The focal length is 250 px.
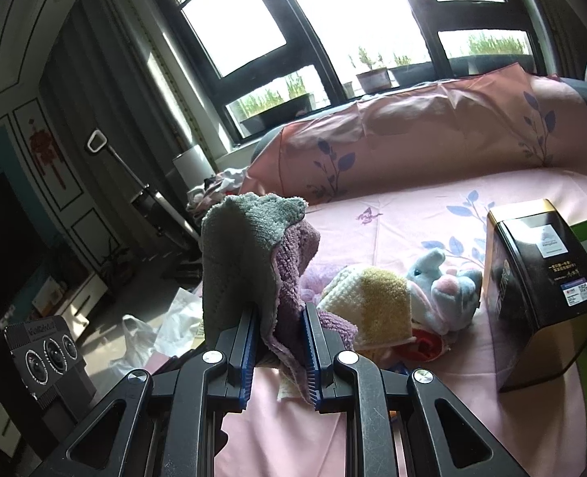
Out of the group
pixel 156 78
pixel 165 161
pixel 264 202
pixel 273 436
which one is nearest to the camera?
pixel 264 202

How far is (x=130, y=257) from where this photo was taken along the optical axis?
79.57 inches

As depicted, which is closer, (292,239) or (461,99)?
(292,239)

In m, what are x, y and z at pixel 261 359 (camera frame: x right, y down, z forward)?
(-0.014, 0.056, 0.107)

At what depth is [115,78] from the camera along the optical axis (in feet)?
3.315

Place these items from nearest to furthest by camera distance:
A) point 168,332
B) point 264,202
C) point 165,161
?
point 264,202
point 168,332
point 165,161

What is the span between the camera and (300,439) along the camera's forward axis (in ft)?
0.665

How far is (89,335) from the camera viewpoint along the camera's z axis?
1.413 metres

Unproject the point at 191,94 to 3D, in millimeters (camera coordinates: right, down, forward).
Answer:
(-555, -814, 1160)

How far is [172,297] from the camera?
136.5cm

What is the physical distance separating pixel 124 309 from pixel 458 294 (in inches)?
77.87

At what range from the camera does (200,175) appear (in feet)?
3.814

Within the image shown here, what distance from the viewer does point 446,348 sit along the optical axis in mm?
199

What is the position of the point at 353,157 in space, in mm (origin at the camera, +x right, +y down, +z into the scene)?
(152, -204, 598)

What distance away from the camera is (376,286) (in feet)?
0.790

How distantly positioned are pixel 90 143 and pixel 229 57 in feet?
2.925

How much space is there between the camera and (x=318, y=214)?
591 millimetres

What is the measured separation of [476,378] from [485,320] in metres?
0.075

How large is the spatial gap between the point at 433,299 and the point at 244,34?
1.448 m

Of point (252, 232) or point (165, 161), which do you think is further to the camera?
point (165, 161)

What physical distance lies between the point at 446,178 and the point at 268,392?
21.49 inches

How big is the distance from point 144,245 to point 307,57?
1983mm
